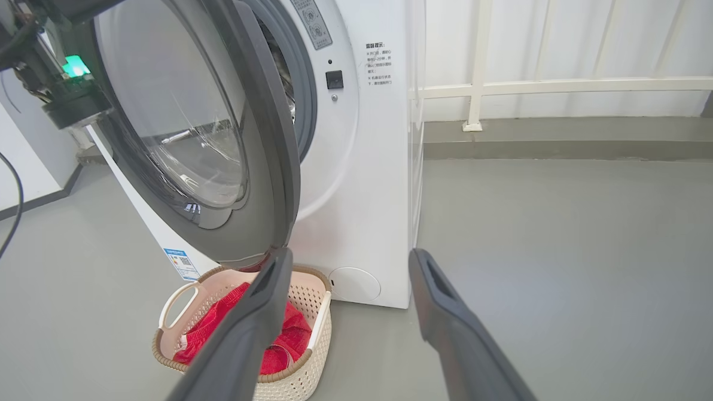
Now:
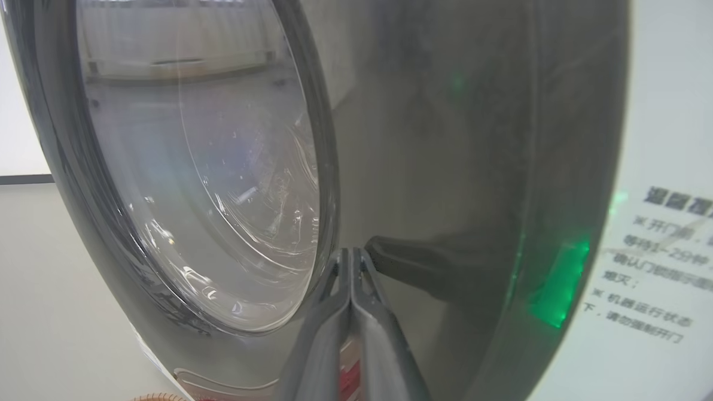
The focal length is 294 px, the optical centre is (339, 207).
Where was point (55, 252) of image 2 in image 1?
[83, 242]
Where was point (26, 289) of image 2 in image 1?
[79, 269]
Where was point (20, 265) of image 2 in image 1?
[60, 259]
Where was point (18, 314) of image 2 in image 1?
[87, 282]
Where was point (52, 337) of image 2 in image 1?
[125, 282]
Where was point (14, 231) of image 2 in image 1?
[33, 244]
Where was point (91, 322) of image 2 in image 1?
[147, 265]
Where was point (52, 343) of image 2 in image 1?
[128, 284]
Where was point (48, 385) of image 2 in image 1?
[143, 301]
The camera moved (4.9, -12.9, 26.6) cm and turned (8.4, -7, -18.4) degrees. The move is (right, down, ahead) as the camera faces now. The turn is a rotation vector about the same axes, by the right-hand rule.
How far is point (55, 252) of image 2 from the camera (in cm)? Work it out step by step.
Match in image 1: (83, 242)
Lens distortion: too large to triangulate
Depth ≈ 85.1 cm
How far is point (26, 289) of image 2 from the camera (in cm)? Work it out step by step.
Match in image 1: (79, 269)
Lens distortion: too large to triangulate
Depth ≈ 70.3 cm
